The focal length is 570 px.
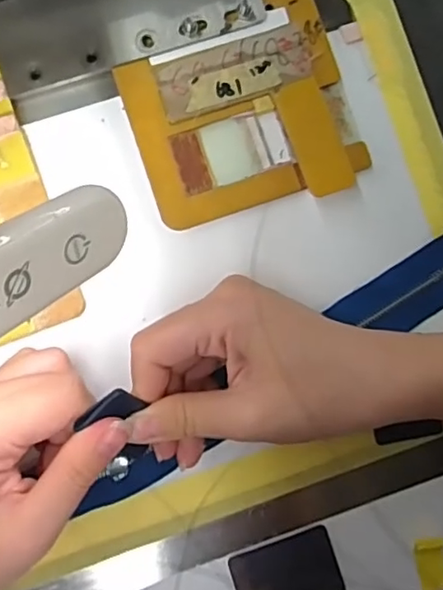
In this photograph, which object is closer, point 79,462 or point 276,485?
point 79,462

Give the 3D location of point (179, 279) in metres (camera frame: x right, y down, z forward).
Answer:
(-0.022, -0.010, 0.299)

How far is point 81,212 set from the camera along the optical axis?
0.169 m

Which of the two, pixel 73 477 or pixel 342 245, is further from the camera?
pixel 342 245

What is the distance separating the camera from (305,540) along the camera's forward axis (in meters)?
0.308

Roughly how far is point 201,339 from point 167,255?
2.93 inches

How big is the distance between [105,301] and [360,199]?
5.67 inches

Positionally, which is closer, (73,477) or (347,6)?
(73,477)

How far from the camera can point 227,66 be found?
287mm

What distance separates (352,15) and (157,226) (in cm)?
15.8

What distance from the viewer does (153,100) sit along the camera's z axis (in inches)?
11.26

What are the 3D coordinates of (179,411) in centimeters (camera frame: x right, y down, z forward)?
(-1.8, 4.6, 24.4)

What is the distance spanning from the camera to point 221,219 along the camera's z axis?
0.296m

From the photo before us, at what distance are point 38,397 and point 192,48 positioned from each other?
7.33 inches

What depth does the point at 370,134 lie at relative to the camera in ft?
0.985

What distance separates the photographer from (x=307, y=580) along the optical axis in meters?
0.307

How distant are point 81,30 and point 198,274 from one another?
0.463ft

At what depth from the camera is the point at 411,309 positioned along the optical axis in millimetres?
303

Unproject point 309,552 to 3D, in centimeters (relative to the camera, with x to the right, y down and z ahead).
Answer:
(4.4, 12.5, 30.7)

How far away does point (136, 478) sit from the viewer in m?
0.293

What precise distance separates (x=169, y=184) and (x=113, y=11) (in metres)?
0.095
